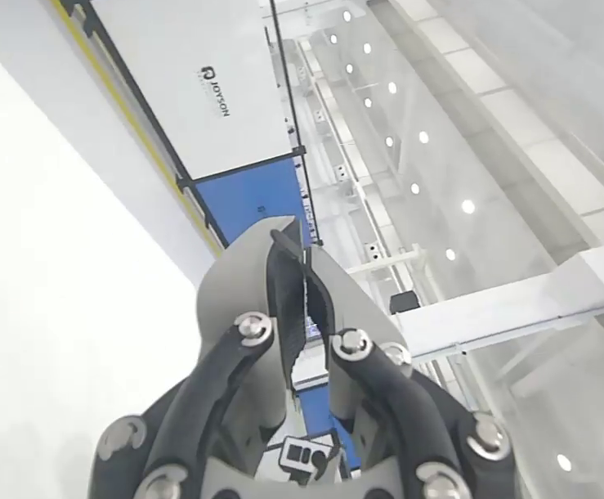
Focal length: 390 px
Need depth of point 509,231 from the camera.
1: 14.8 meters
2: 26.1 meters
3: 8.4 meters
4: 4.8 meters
4
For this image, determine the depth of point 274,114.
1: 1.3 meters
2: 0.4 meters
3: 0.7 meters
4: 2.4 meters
4
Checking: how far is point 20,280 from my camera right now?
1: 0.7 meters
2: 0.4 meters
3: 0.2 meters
2
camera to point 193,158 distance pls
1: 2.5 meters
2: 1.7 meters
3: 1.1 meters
1
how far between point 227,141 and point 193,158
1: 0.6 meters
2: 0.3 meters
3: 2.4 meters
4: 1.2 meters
2
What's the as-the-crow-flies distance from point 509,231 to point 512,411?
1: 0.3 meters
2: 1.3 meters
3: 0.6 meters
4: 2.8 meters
4
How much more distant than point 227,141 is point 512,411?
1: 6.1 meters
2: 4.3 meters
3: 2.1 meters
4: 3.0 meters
4
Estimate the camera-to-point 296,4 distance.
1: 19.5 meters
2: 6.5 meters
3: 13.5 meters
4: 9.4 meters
2
